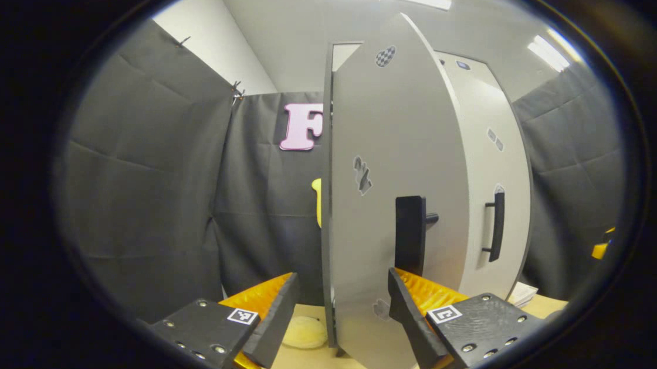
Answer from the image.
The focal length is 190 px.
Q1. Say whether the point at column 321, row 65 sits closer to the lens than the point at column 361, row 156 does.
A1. No.

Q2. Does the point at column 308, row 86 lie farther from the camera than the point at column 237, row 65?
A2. Yes.

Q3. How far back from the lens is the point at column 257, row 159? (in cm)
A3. 94.1 cm.

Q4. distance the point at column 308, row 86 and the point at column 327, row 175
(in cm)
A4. 311.6 cm.

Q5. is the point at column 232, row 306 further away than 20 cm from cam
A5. No.

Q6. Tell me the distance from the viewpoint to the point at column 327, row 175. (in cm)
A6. 35.5 cm.

